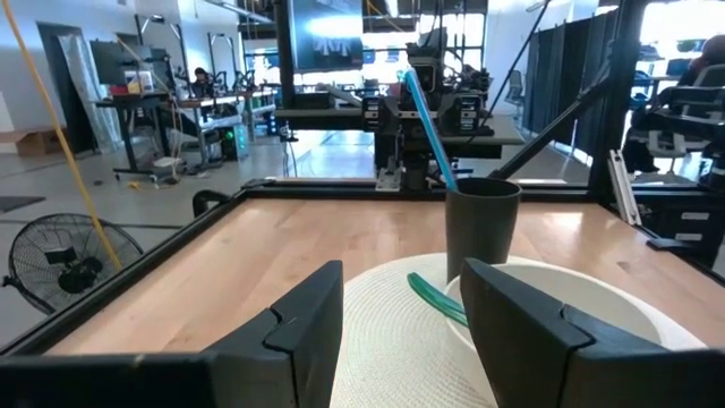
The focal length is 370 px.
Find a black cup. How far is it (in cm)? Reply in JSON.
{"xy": [482, 205], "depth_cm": 35.5}
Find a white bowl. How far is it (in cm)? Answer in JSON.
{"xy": [574, 288], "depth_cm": 32.6}
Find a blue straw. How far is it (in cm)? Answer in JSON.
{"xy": [449, 176], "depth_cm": 38.3}
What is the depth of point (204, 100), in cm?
459.7
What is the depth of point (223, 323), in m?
0.386
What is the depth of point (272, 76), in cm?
528.3
